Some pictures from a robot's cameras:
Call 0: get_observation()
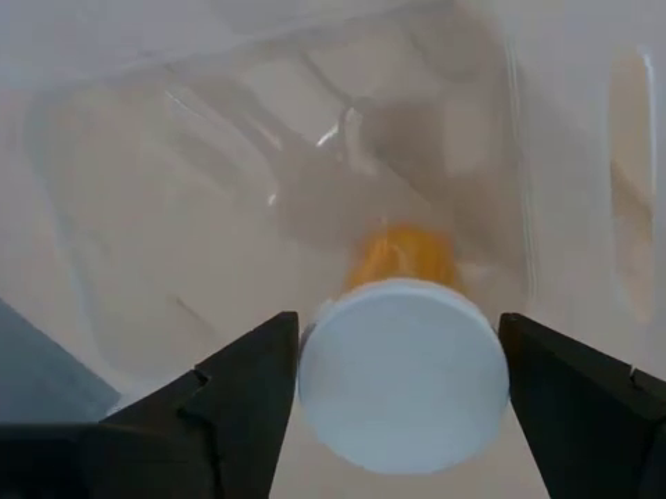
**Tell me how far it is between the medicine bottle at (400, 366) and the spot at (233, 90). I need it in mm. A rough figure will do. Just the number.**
115

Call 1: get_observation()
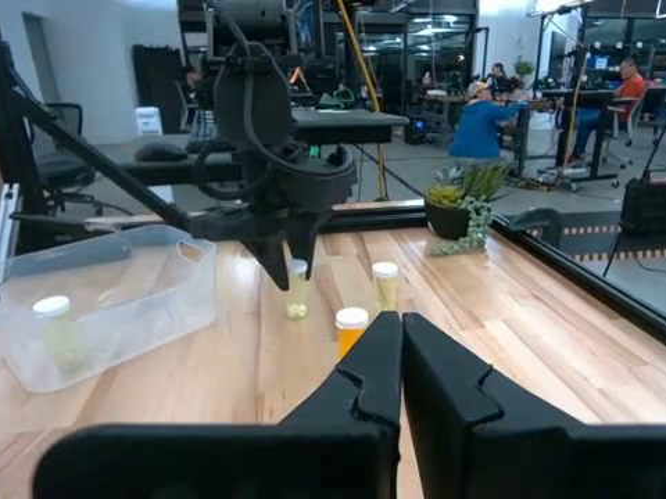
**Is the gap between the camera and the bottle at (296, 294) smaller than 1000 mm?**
Yes

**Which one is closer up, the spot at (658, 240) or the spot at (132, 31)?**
spot at (658, 240)

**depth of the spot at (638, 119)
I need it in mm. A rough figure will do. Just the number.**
4870

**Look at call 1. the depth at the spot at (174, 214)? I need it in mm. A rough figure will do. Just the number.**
733

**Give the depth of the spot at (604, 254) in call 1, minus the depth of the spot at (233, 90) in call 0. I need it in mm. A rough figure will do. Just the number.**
2963

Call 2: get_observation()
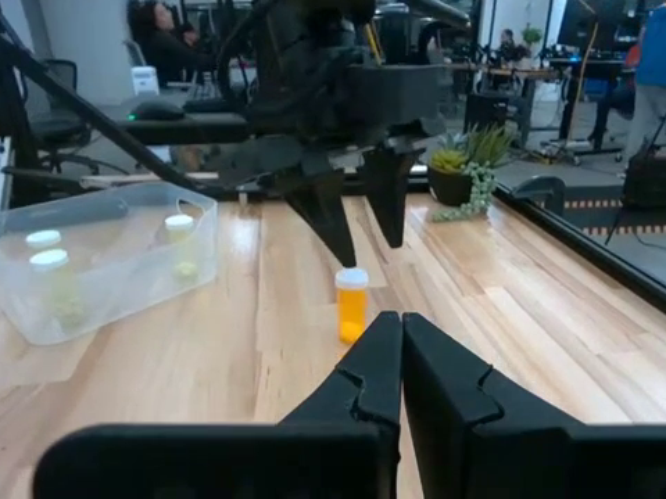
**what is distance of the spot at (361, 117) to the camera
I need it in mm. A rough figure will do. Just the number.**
296

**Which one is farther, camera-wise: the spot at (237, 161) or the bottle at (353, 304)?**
bottle at (353, 304)

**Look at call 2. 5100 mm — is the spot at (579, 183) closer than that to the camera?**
Yes

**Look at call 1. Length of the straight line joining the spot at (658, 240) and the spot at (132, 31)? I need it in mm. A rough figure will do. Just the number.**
5414

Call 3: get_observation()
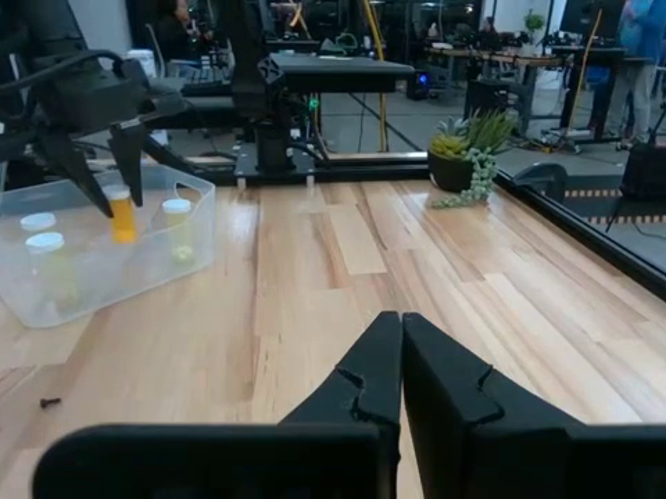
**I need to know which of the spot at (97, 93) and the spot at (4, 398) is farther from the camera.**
spot at (97, 93)

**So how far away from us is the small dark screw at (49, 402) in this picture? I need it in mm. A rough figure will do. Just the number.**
309

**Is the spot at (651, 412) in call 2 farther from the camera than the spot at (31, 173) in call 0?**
Yes

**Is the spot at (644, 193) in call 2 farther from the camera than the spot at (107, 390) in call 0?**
Yes

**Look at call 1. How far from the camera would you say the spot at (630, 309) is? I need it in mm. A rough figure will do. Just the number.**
478

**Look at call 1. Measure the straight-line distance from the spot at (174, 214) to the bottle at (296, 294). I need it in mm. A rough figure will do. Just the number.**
331

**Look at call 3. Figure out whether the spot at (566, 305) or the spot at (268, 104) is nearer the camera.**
spot at (566, 305)

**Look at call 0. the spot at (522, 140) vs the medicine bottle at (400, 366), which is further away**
spot at (522, 140)

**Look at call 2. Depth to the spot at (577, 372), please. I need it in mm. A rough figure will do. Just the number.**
339

